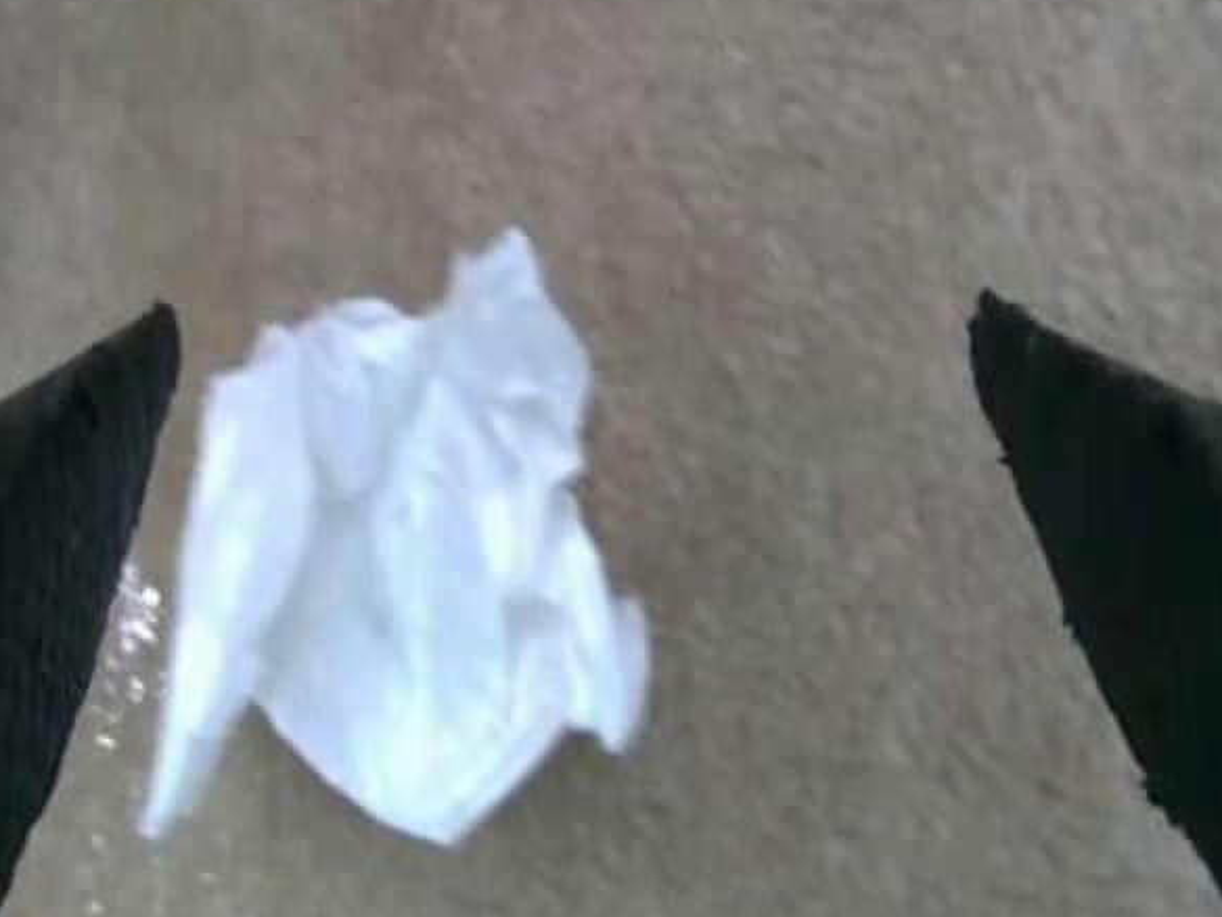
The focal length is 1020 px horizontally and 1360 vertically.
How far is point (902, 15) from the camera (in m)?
0.177
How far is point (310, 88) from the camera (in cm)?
22.0
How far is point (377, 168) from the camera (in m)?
0.210
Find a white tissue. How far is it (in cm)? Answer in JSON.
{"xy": [392, 576], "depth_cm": 17.6}
